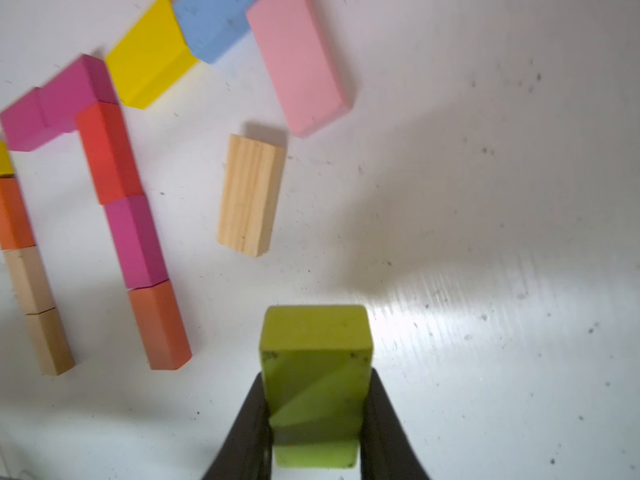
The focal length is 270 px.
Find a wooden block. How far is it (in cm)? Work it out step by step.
Location: (255, 159)
Endpoints: (223, 192), (277, 201)
Apparent span = √((277 − 223)² + (201 − 192)²) = 55 px
Actual span ≈ 3.1 cm
Distance = focal length × actual span ÷ apparent span = 270 × 3.1 ÷ 55 = 15.2 cm
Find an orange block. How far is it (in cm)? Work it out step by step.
Location: (153, 301)
Endpoints: (149, 287), (173, 369)
Apparent span = √((173 − 149)² + (369 − 287)²) = 85 px
Actual span ≈ 5.8 cm
Distance = focal length × actual span ÷ apparent span = 270 × 5.8 ÷ 85 = 18.4 cm
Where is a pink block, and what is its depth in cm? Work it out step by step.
Location: (313, 101)
Endpoints: (268, 73), (328, 50)
Apparent span = √((328 − 268)² + (73 − 50)²) = 64 px
Actual span ≈ 3.1 cm
Distance = focal length × actual span ÷ apparent span = 270 × 3.1 ÷ 64 = 13.1 cm
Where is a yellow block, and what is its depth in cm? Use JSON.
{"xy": [151, 57], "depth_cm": 15.7}
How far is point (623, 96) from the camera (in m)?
0.103
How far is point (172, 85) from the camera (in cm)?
17.0
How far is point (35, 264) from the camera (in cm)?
25.3
